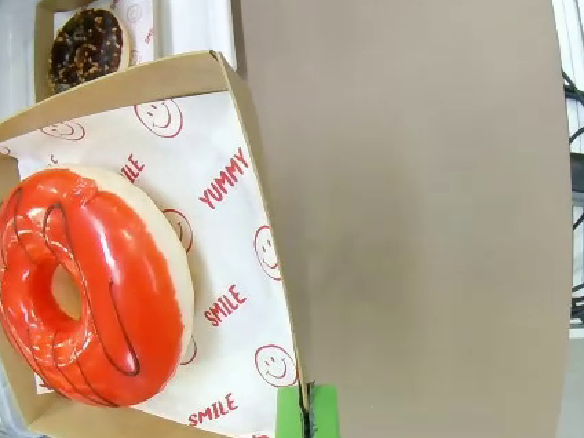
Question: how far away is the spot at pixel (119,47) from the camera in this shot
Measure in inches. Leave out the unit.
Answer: 16.0

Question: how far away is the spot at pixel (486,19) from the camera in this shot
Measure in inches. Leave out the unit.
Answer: 13.5

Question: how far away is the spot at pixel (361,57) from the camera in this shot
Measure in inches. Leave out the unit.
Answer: 14.8

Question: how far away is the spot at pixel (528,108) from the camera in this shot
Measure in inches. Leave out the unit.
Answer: 13.5

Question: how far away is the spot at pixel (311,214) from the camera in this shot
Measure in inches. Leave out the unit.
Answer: 15.9

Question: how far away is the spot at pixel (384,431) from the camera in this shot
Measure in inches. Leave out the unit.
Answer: 16.0

